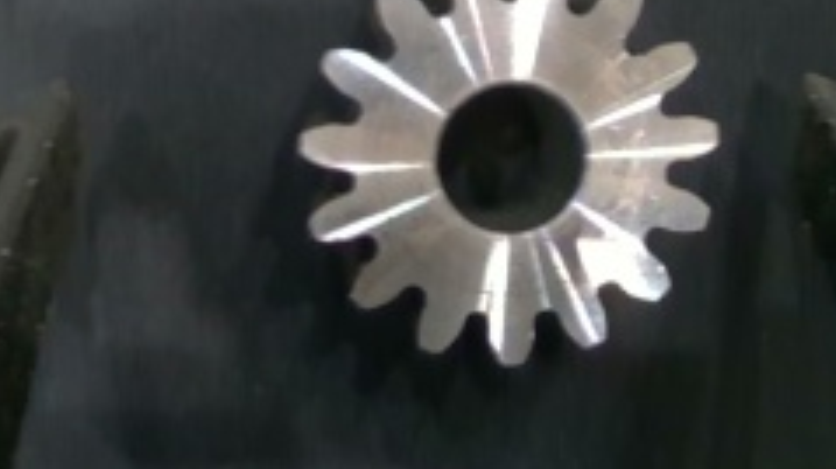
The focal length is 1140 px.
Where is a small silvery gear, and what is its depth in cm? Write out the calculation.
Location: (515, 155)
Edges: (309, 157), (687, 157)
Size in pixels = 687 - 309 = 378 px
Physical size ≈ 3.8 cm
Distance from the camera = focal length × physical size / size in pixels = 1140 × 3.8 / 378 = 11.5 cm
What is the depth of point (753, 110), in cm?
13.7
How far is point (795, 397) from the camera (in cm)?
14.2
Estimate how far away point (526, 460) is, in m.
0.142
